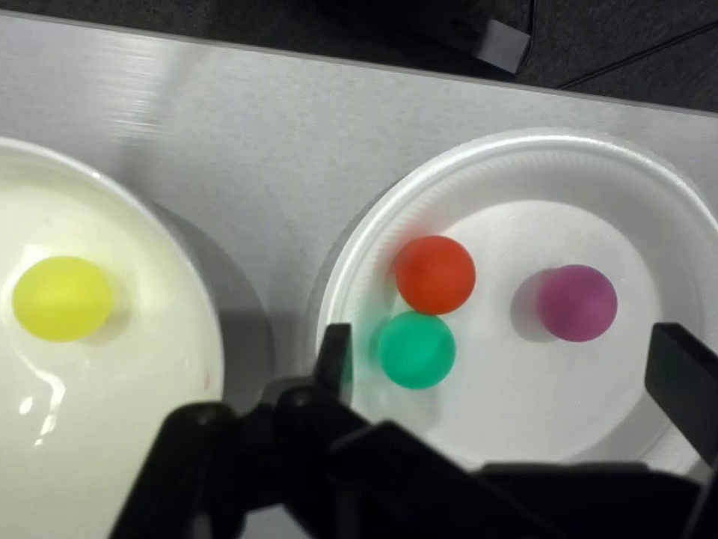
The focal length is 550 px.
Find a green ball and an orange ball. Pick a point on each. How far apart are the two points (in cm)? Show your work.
Green ball: at (416, 350), depth ≈ 27.7 cm
Orange ball: at (434, 275), depth ≈ 27.3 cm
Gap across the image ≈ 3.9 cm
Depth gap = 27.7 − 27.3 = 0.4 cm
Straight-line distance = √(gap across the image² + depth gap²) = √(3.9² + 0.4²) = 3.9 cm
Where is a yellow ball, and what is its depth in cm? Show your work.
Pixel: (62, 299)
Edge pixels: (63, 257), (63, 341)
Span in the image = 341 − 257 = 84 px
True span ≈ 3.9 cm
Depth = focal length × true span / span in the image = 550 × 3.9 / 84 = 25.5 cm
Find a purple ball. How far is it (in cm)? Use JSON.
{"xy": [577, 303], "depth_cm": 27.7}
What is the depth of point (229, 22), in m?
0.877
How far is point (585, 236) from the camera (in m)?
0.305
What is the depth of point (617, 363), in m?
0.322
